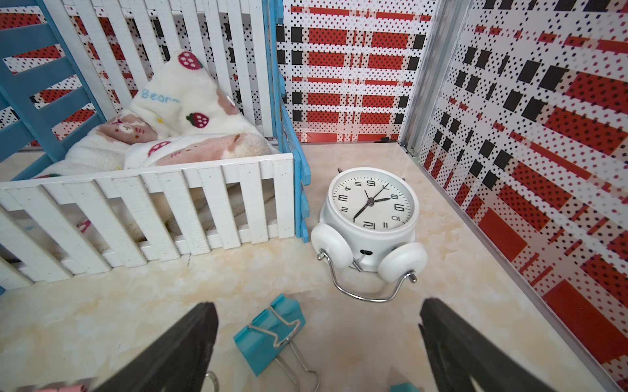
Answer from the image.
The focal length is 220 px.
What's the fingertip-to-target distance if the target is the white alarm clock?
5.0 inches

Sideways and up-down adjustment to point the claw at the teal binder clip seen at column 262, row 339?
1.6 inches left, then 3.0 inches down

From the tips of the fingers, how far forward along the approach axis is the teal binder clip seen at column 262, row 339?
1.5 inches

